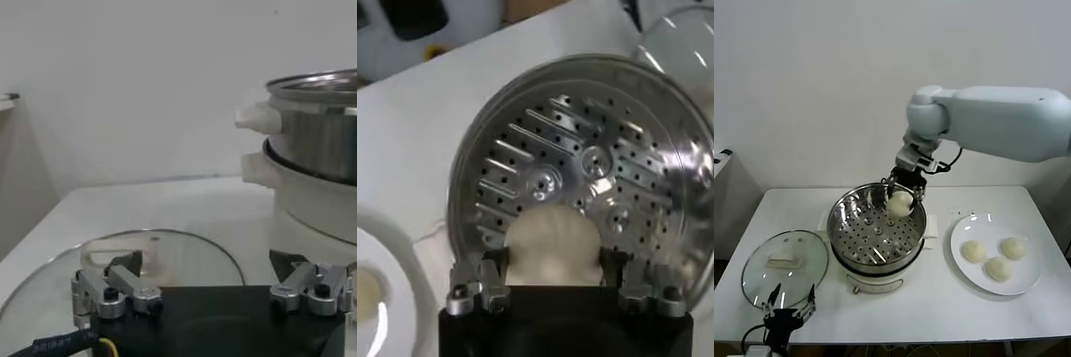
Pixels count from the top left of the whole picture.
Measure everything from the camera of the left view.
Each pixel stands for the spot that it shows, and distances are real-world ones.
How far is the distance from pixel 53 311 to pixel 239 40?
1.825 feet

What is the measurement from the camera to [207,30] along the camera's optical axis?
0.614 m

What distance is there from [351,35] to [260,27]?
0.176 meters

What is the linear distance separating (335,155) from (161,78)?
466mm

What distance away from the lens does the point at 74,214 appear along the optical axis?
607mm

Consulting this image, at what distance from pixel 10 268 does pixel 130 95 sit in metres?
0.392

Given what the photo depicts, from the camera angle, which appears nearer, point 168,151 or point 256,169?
point 256,169

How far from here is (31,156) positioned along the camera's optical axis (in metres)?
0.725

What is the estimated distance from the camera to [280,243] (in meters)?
0.366

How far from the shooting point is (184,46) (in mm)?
627

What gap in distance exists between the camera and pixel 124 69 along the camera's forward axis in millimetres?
650

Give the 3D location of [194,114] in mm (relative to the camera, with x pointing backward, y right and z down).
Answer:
(-672, 34, -136)

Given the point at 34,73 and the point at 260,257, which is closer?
the point at 260,257

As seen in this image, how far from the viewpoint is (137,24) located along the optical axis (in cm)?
61.9

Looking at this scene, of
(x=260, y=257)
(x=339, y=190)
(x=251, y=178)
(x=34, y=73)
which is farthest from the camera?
(x=34, y=73)

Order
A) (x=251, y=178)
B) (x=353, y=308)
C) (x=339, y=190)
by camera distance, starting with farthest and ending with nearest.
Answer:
(x=251, y=178), (x=353, y=308), (x=339, y=190)

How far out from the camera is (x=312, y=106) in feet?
0.853

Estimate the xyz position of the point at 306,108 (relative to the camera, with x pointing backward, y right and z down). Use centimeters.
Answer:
(-26.7, 11.0, -6.0)

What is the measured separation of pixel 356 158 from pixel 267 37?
1.478 feet

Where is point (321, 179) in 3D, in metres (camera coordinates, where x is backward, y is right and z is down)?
(-0.267, 0.122, 0.001)

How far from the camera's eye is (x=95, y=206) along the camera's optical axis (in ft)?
2.083

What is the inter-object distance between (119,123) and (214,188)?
0.812 feet

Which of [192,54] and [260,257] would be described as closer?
[260,257]
